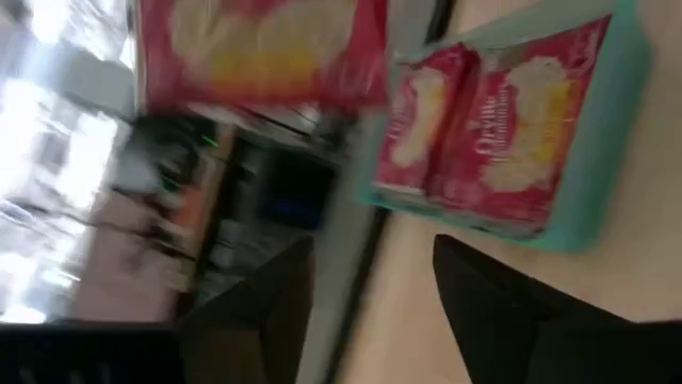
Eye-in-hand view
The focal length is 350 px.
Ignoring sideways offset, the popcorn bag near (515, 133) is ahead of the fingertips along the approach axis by 17.6 cm.
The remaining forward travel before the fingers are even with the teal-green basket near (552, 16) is 19.0 cm.
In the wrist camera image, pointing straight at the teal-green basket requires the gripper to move up.
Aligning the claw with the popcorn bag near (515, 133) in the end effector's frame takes 12.5 cm right and 0.9 cm up.
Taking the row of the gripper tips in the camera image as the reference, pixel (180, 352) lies below it.
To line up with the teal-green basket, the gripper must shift right.
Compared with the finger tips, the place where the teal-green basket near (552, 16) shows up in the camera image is higher.
